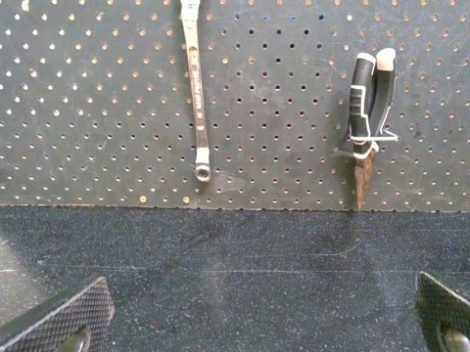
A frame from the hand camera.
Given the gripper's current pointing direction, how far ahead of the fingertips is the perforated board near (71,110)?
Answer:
24.8 cm
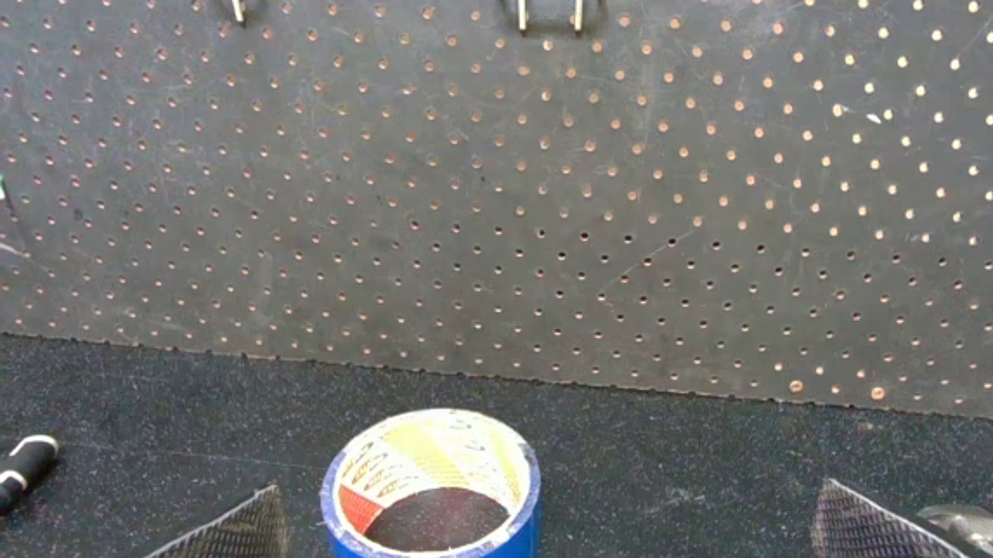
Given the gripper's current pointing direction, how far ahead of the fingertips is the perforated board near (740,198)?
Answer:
23.7 cm
